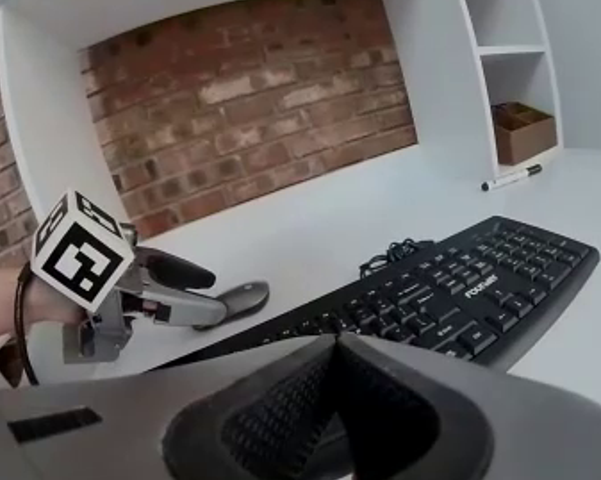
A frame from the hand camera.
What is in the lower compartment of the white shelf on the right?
A brown box
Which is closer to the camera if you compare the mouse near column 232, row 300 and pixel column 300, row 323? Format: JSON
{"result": "pixel column 300, row 323"}
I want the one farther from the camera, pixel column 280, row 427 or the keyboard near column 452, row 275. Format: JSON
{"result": "keyboard near column 452, row 275"}
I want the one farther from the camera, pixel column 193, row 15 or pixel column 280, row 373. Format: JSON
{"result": "pixel column 193, row 15"}
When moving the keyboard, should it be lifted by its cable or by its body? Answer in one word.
Body
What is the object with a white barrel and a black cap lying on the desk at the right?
A marker pen
